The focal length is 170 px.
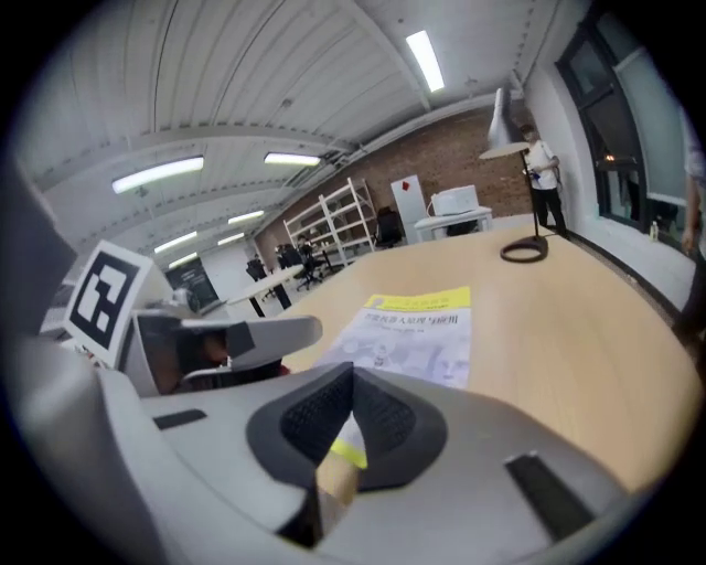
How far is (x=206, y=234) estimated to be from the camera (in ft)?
15.495

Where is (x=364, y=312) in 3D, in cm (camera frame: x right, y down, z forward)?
(2.4, 5.9, 30.2)

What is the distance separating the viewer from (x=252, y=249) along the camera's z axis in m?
6.230

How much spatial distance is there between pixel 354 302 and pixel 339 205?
4500 mm

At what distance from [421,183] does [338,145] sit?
1957 mm

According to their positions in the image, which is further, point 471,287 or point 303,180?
point 303,180

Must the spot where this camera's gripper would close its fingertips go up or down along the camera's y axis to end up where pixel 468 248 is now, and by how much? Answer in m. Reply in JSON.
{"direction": "up", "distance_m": 0.178}

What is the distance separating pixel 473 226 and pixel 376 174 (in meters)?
2.452

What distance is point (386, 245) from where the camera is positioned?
3.529 meters

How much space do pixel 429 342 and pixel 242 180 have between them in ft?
14.561

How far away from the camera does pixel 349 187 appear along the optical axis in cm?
338.0

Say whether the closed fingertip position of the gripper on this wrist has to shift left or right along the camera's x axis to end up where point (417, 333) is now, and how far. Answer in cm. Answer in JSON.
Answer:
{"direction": "right", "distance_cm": 9.4}

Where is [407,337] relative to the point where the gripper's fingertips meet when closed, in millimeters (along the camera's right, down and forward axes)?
(81, 21, 100)

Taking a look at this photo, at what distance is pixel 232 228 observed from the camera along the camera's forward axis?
5426 millimetres

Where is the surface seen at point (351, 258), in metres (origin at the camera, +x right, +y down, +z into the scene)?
(-0.005, -0.626, 4.624)

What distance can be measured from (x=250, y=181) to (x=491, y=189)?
5.116 m

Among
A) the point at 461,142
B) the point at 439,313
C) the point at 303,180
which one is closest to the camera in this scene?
the point at 439,313

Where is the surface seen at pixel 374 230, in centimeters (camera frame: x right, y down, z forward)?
(59.2, -131.5, 415.0)

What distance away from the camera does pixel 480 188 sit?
2.431 meters

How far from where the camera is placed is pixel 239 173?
2.685m

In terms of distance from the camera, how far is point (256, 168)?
279.7 centimetres

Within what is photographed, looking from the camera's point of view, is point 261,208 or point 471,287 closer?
point 471,287

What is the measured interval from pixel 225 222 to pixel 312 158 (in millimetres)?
3742

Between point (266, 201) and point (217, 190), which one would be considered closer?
point (217, 190)

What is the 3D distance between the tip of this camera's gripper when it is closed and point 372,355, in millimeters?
109

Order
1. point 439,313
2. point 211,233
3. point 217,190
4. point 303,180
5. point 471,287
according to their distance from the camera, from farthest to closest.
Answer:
1. point 211,233
2. point 303,180
3. point 217,190
4. point 471,287
5. point 439,313

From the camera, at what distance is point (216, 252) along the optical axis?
5.309 m
